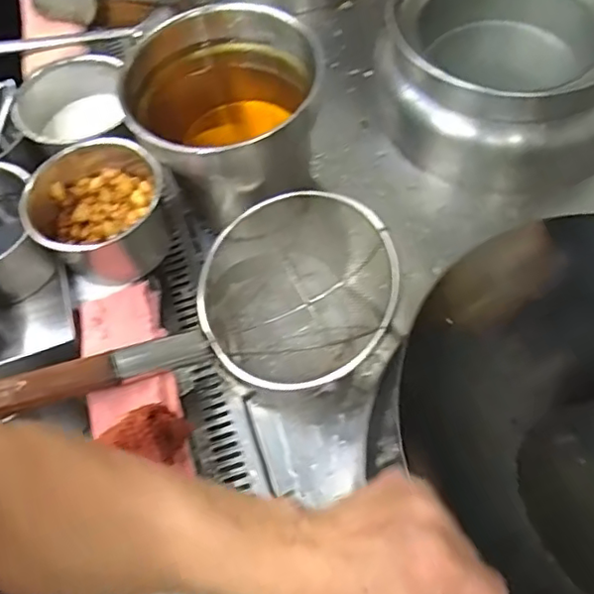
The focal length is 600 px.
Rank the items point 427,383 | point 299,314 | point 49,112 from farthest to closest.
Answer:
point 49,112
point 299,314
point 427,383

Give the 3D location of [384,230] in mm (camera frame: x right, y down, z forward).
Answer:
(97, -75, 666)

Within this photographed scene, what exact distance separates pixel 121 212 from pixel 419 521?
555 mm

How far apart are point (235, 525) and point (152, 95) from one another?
0.609 meters

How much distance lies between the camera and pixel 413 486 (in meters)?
0.336

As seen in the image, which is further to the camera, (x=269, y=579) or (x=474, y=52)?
(x=474, y=52)

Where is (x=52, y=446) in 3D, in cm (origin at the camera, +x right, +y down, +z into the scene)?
(-13.6, 8.3, 33.4)

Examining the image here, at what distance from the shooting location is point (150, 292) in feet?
2.350

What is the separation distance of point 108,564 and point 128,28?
81.7 cm

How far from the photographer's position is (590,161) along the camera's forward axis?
2.672 ft

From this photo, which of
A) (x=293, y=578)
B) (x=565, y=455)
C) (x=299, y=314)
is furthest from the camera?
(x=299, y=314)

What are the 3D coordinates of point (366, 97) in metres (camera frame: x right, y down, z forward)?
(0.111, -0.320, 0.946)

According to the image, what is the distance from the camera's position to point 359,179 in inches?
33.61

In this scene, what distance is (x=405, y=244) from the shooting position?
2.685 feet

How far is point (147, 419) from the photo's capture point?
0.580 meters

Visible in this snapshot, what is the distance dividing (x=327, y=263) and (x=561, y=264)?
26.3cm

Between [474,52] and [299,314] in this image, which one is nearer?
[299,314]

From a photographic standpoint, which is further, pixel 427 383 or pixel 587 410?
pixel 587 410

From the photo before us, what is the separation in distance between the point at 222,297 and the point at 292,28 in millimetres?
338

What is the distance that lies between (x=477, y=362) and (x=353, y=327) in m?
0.265

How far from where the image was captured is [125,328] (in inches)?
26.46

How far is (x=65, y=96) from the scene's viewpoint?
81.1cm

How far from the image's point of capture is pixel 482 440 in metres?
0.490
